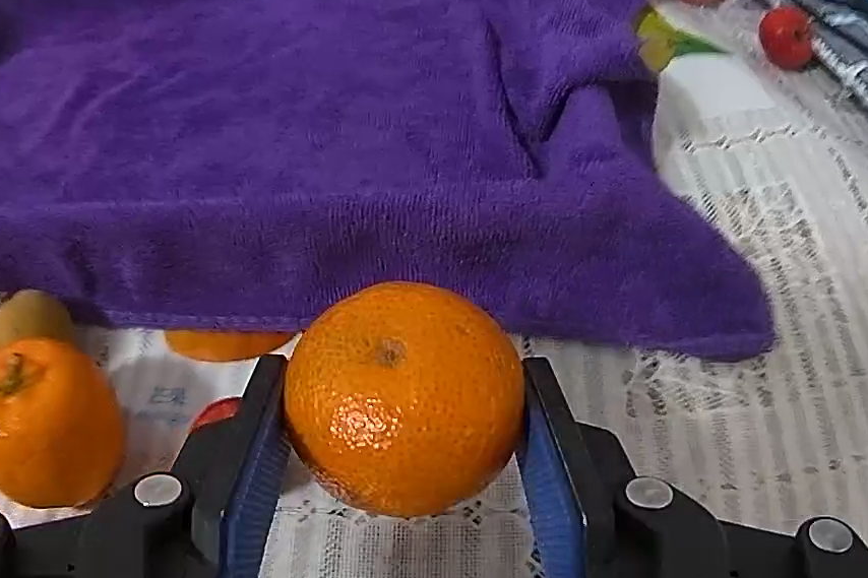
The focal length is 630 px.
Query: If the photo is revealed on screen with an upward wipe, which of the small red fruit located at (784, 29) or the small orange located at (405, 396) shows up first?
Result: the small orange
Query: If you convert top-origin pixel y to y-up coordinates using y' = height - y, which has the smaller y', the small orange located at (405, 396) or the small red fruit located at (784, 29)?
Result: the small orange
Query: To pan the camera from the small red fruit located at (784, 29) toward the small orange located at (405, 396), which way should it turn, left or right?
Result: left
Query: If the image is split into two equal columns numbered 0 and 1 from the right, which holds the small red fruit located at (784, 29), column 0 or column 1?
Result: column 0
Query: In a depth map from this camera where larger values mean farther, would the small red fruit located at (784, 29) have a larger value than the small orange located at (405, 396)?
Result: yes
